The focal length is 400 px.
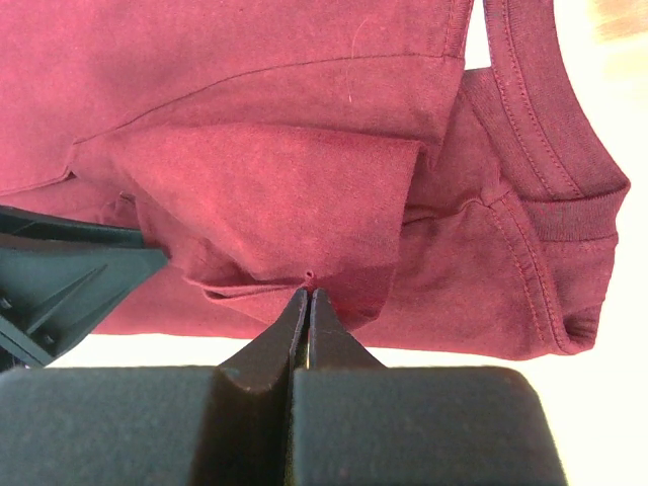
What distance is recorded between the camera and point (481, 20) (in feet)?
0.528

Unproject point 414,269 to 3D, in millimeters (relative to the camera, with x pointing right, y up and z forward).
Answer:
(43, -12, 196)

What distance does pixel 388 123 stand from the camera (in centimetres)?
18.2

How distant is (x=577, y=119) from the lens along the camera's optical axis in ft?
0.516

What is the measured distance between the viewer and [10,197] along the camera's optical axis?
0.317 metres

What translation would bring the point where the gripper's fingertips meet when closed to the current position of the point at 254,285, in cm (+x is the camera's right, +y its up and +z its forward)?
(-2.7, 0.1, 3.4)

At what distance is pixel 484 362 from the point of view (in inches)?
8.10

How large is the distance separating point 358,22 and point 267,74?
0.053m

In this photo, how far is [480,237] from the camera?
177 millimetres

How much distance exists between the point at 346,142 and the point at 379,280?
0.058 meters

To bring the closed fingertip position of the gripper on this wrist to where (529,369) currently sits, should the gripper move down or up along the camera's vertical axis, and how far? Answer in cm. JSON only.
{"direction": "down", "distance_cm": 4.2}

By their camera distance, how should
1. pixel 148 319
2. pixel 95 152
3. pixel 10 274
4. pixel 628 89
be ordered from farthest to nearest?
pixel 148 319 → pixel 95 152 → pixel 10 274 → pixel 628 89

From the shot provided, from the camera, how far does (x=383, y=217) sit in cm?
15.7

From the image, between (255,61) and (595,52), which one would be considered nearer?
(595,52)

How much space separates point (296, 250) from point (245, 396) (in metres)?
0.126

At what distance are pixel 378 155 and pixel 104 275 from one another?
0.161 meters

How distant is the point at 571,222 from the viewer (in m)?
0.163

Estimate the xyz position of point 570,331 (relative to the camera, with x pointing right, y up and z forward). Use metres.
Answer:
(0.109, -0.039, 0.176)

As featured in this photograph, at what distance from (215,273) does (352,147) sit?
0.097 metres

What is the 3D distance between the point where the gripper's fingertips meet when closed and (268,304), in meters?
0.035

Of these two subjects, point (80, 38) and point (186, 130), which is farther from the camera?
point (80, 38)

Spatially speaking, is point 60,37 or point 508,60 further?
point 60,37

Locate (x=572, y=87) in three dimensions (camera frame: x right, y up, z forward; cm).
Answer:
(9.7, 6.2, 15.5)

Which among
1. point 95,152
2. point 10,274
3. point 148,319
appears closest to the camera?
point 10,274

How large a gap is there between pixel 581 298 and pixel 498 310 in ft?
0.113

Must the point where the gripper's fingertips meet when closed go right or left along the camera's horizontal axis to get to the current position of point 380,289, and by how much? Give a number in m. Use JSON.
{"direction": "right", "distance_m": 0.029}

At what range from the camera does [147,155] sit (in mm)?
194
